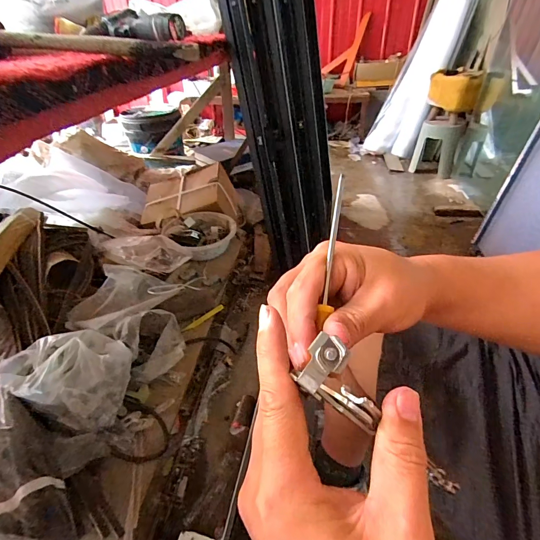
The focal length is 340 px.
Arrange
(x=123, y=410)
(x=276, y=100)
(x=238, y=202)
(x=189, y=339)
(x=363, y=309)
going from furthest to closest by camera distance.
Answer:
(x=238, y=202) → (x=276, y=100) → (x=189, y=339) → (x=123, y=410) → (x=363, y=309)

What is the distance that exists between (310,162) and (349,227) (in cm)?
57.6

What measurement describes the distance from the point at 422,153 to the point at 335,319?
243.4 centimetres

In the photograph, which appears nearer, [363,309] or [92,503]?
[363,309]

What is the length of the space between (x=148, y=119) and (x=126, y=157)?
1.659ft

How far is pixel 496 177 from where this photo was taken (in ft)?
7.436

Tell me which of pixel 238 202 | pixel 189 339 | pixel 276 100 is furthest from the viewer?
pixel 238 202

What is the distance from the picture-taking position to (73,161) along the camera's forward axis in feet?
4.819

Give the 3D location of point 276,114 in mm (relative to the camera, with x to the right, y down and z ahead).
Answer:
(21, -465, 1028)

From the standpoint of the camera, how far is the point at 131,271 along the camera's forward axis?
0.892 metres

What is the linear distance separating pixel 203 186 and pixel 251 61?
531mm

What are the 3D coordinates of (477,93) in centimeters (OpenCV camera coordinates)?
(126.4, -106.9, 208.6)

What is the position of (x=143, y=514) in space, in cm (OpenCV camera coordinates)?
(-26.5, 51.0, 72.1)

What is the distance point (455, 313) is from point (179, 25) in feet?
2.467

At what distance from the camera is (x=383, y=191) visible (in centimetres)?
212.7

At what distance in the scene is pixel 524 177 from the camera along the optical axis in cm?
129.4

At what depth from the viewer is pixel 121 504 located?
1.912ft

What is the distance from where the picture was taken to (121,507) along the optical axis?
57.8 centimetres

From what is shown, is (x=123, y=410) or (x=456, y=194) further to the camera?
(x=456, y=194)

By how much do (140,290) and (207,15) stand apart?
100.5 cm

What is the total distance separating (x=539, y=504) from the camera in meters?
0.341

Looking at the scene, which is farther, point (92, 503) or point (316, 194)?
point (316, 194)

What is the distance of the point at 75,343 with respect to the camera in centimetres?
64.7
